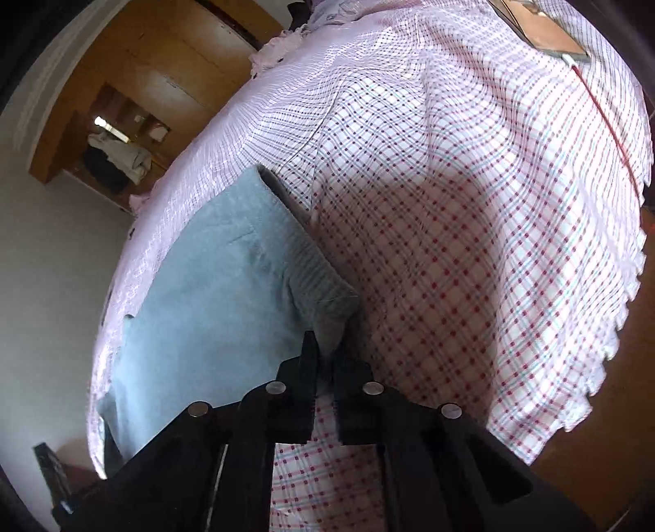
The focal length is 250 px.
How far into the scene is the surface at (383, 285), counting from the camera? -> 0.115 meters
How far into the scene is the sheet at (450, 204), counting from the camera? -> 0.105 meters
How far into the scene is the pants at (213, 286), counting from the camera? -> 0.176 meters
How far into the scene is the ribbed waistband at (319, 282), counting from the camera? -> 0.122 meters
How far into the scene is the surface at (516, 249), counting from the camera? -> 0.084 meters
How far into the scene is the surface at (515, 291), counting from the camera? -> 0.080 meters
